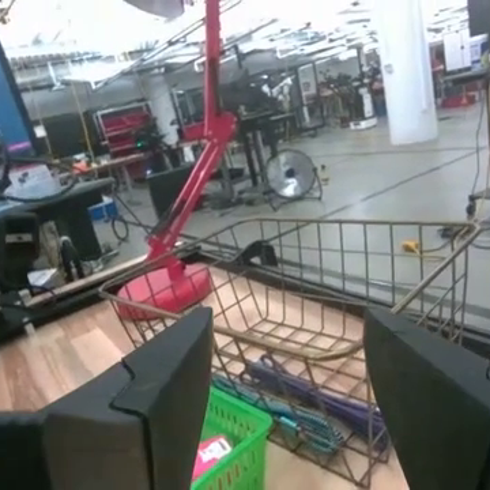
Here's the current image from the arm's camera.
Prompt: How far in front of the end effector tip, along its axis, is the green basket at x=236, y=421? Tell me briefly.
Response: 16.3 centimeters ahead.

Prompt: lateral offset of the green basket at x=236, y=421 from the end effector's fingertips. Tell me briefly.
Response: Close to 1.9 centimeters to the left.

